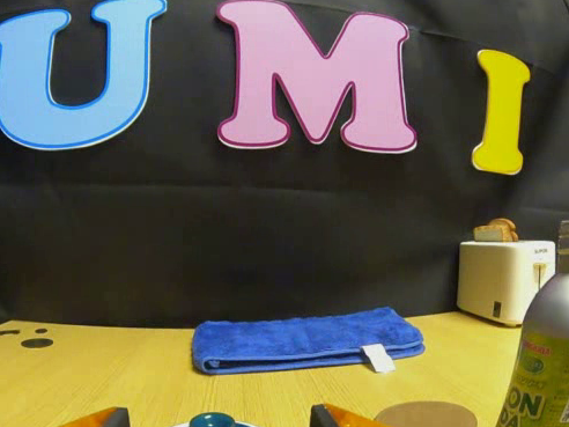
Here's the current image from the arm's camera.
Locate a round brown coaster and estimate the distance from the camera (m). (427, 424), 0.260 meters
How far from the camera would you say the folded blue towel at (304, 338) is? 0.509 meters.
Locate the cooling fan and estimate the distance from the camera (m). Not in view.
